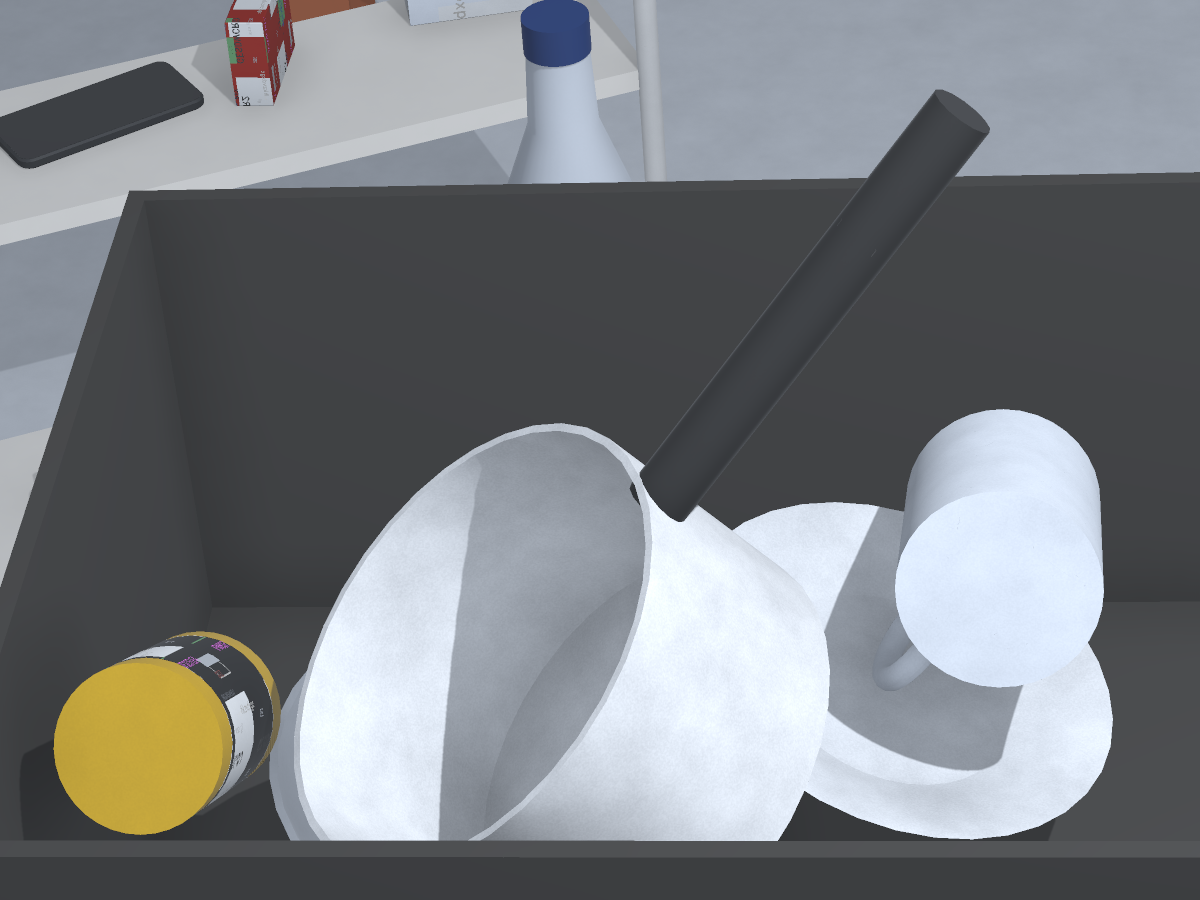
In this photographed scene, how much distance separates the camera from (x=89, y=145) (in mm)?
2571

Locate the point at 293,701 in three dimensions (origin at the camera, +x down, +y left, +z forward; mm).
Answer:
(95, 116, 1335)

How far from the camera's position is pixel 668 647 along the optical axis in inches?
45.28

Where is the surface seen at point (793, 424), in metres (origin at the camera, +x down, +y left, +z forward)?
(-0.011, -0.082, 1.498)

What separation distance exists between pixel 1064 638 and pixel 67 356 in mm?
1744

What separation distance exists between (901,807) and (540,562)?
0.564 ft

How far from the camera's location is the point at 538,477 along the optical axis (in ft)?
4.14

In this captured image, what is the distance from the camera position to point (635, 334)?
1.48 meters

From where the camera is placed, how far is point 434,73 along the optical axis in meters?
2.63

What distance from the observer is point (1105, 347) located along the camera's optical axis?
1.46m

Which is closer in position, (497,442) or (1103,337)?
(497,442)

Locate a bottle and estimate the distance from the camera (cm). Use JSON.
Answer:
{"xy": [166, 732], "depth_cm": 121.9}

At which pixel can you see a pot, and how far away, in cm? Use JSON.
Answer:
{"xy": [552, 598], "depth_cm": 130.7}

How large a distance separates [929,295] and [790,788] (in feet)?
1.07

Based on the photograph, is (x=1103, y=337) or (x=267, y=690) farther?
(x=1103, y=337)

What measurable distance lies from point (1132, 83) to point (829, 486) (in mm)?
1745

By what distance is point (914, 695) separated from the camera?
4.588ft

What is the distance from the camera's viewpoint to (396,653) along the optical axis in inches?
50.54

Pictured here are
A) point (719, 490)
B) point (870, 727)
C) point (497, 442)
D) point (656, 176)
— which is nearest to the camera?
point (497, 442)
